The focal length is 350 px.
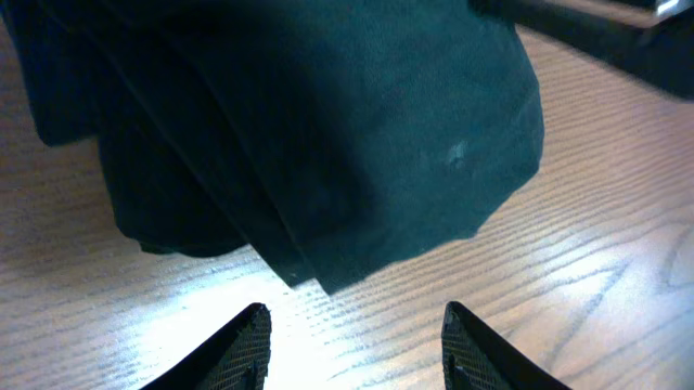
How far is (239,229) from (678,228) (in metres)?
0.328

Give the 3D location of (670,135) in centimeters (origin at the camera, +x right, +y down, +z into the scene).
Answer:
(23.5, -4.4, 25.5)

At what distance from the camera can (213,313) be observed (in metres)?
0.133

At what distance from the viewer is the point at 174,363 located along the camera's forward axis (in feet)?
0.421

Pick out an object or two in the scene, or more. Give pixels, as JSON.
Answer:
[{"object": "black shirt", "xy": [324, 129]}]

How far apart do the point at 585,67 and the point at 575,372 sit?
0.194m

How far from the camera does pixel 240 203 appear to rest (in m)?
0.114

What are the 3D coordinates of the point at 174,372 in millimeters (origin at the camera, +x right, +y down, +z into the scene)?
(-30, 30, 60)

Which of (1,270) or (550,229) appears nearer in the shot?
(1,270)

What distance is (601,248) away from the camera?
231 millimetres

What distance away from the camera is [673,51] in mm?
89

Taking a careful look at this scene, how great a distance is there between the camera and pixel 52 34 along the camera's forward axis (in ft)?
0.304

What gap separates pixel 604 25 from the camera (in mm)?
99

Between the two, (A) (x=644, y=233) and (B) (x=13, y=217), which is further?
(A) (x=644, y=233)

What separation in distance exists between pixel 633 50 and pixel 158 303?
168 millimetres

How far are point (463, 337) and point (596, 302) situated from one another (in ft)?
0.712

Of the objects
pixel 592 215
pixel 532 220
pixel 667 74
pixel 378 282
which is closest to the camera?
pixel 667 74

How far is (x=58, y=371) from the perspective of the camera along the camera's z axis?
11.4cm
